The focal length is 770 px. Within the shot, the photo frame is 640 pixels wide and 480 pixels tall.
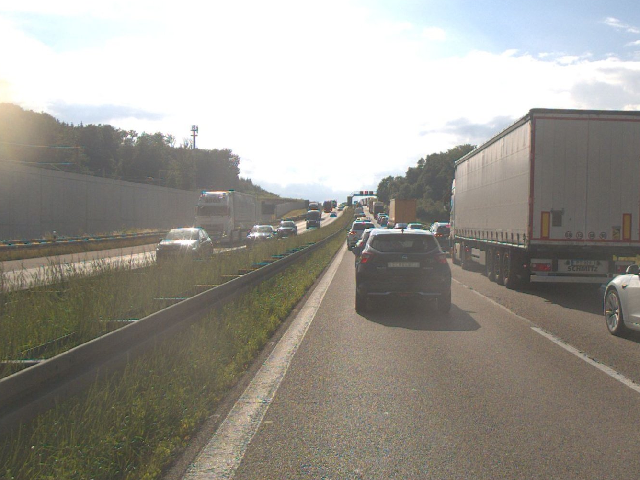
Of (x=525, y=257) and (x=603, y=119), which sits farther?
(x=525, y=257)

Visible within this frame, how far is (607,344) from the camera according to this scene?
401 inches

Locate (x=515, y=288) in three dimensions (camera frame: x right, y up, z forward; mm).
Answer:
(4910, -1171, 19173)

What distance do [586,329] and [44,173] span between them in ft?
187

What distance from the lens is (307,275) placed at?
2108 centimetres

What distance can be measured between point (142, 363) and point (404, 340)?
4.74 metres

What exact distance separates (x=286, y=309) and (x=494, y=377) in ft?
19.5

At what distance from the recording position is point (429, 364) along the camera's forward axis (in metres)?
8.54

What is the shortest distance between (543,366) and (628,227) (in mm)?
9349

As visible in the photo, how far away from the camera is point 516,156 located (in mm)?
18679

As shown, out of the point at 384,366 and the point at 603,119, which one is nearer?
the point at 384,366

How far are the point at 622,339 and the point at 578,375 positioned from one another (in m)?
3.13

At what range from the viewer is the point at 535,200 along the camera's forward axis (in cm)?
1678

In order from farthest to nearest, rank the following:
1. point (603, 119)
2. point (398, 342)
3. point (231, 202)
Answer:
1. point (231, 202)
2. point (603, 119)
3. point (398, 342)

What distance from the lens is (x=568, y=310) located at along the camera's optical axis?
14.1 meters

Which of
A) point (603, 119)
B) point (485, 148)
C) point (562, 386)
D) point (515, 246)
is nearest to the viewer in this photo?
point (562, 386)

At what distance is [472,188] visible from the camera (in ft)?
85.1

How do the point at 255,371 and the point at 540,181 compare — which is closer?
the point at 255,371

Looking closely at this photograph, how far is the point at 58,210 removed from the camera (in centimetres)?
6504

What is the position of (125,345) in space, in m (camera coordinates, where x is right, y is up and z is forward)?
(-1.53, -0.79, 6.24)

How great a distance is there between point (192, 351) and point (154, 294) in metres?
1.88

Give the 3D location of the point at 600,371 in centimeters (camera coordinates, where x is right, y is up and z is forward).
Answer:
(304, -136, 823)

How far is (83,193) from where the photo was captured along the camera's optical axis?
70.7 meters
